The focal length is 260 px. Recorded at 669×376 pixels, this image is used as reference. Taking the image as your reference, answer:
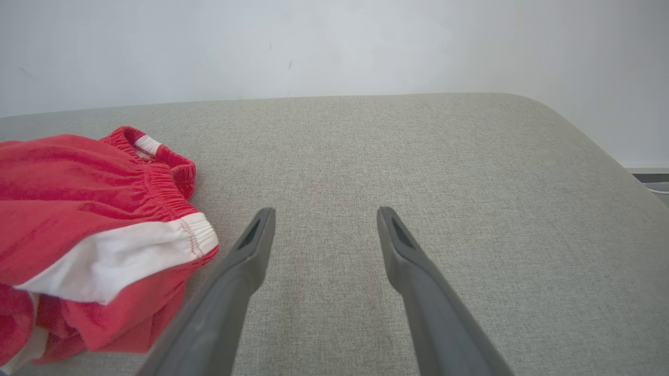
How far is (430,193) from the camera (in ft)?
0.730

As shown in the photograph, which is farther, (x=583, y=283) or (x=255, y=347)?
(x=583, y=283)

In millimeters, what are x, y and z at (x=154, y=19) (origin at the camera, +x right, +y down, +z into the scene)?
(-311, -293, 434)

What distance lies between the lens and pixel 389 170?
242mm

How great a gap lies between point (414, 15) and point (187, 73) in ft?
1.429

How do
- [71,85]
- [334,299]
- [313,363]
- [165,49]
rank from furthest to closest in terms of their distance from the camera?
[71,85]
[165,49]
[334,299]
[313,363]

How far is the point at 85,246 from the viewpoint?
107 millimetres

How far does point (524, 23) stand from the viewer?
1.433 ft

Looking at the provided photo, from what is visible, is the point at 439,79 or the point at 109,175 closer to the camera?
the point at 109,175

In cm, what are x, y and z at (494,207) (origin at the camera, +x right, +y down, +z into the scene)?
(13.6, 1.8, 21.4)

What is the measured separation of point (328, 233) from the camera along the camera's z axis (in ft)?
0.639

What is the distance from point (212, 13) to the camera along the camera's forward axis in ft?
1.410

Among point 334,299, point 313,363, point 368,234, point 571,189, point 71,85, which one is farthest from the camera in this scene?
point 71,85

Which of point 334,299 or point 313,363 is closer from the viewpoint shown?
point 313,363

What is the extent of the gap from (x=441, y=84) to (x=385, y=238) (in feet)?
1.698

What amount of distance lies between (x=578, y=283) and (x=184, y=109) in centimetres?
45.0

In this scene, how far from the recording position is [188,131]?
11.81 inches

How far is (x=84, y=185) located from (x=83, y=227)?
0.037 m

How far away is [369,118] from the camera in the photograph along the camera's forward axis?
31.8 centimetres

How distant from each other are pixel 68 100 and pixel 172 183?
627 mm

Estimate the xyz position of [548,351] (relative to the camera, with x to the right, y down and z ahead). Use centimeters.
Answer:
(12.4, 9.5, 14.1)

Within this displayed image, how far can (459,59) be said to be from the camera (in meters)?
0.480

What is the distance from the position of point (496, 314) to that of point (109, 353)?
0.236 metres
